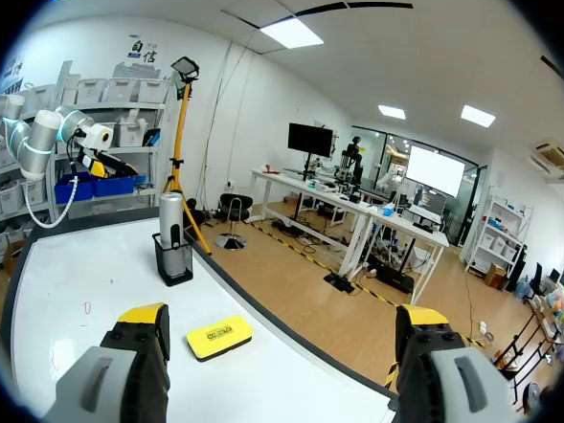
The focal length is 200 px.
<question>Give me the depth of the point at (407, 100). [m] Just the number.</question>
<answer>2.90</answer>
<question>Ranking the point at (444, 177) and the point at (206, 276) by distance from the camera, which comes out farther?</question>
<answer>point at (444, 177)</answer>
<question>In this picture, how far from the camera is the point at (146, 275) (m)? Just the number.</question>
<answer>0.38</answer>
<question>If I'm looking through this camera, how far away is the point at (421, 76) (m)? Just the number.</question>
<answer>1.87</answer>
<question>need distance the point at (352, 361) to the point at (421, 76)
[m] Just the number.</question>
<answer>3.43</answer>
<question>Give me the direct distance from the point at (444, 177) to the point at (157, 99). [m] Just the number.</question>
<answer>2.80</answer>
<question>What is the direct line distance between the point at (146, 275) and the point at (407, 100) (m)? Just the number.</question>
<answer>4.36</answer>
